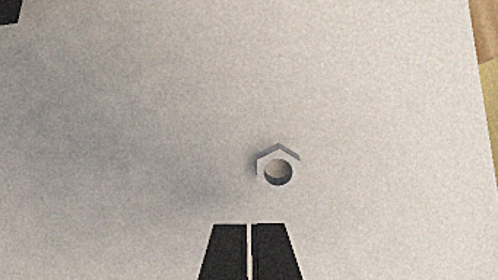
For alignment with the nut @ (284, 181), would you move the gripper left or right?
right
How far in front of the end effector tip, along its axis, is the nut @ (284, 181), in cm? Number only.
3.4
